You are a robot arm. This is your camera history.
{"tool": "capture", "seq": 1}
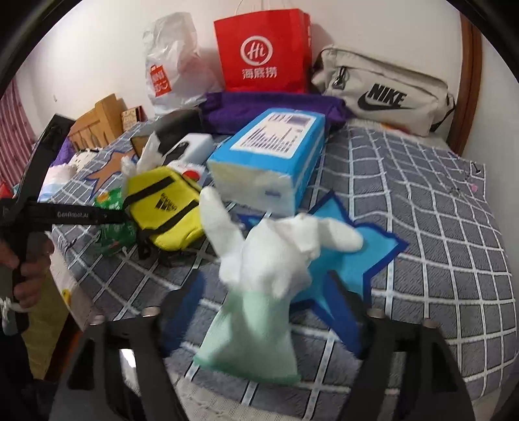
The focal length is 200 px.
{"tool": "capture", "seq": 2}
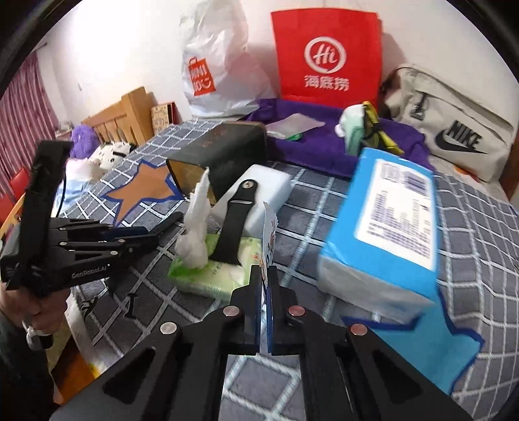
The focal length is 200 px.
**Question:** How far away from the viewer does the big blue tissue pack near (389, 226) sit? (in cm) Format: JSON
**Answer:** {"answer_cm": 12.2}

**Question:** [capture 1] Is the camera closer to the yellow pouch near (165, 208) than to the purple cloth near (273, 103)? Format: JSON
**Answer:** {"answer": true}

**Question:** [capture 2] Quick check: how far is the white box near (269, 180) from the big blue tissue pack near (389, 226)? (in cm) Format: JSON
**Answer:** {"answer_cm": 12.7}

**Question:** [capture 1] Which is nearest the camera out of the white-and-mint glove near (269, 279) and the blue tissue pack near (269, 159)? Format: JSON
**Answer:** {"answer": "white-and-mint glove"}

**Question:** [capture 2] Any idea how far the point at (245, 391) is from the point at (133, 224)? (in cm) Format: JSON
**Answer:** {"answer_cm": 24.2}

